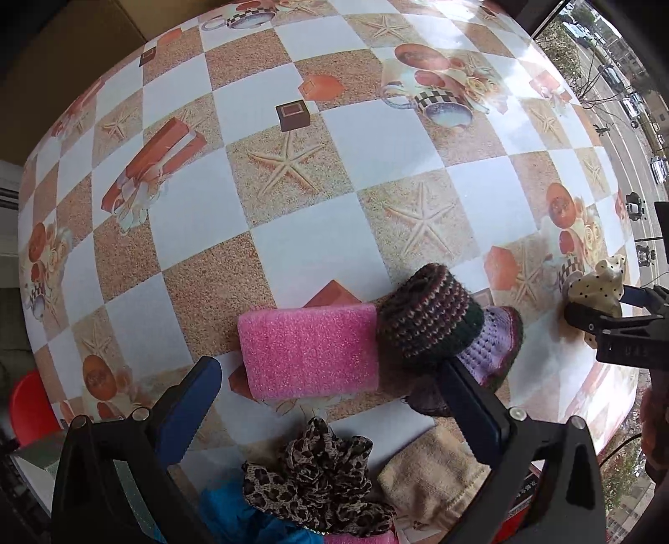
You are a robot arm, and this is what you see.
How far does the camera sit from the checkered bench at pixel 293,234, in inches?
5.6in
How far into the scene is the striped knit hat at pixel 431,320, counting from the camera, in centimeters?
9.7cm
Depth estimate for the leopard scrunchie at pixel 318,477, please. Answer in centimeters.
12.3cm
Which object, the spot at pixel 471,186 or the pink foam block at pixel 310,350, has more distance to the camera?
the spot at pixel 471,186
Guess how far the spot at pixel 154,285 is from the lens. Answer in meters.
0.142m
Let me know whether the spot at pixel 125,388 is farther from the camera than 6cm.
yes
